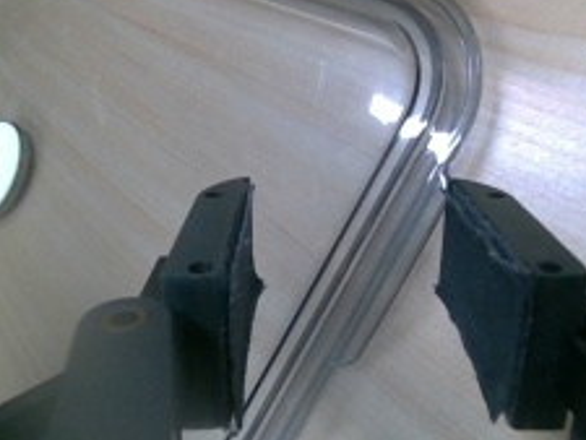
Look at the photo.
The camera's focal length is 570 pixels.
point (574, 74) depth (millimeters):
105
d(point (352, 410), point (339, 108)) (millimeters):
66
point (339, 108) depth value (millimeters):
131
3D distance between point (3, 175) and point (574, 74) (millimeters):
179
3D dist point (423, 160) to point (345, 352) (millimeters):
43
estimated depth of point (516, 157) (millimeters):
108
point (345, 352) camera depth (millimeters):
119
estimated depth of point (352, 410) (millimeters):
116
